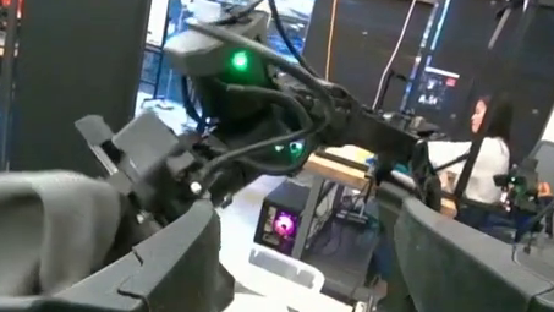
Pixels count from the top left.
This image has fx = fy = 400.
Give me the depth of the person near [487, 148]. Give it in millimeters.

Around 1997 millimeters

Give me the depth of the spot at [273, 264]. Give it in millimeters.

Around 735 millimeters

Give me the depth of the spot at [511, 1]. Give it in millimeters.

Around 2078 millimeters

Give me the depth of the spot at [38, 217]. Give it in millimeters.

Around 224 millimeters

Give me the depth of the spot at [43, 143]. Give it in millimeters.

Around 1650 millimeters

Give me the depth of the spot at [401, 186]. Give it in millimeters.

Around 537 millimeters

